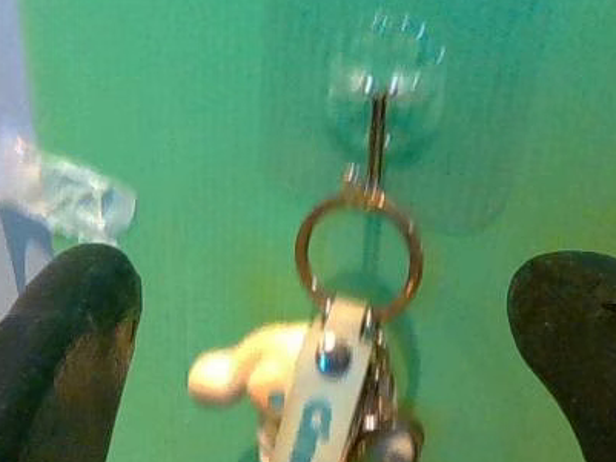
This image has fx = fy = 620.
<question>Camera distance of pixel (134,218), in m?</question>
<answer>0.178 metres</answer>
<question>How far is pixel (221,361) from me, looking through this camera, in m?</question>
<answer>0.144 metres</answer>
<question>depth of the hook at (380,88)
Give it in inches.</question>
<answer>5.4 inches</answer>
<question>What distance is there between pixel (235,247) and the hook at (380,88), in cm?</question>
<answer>5.8 centimetres</answer>
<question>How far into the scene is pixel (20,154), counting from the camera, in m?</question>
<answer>0.194 metres</answer>
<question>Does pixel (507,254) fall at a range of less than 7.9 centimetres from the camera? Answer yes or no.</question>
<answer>no</answer>
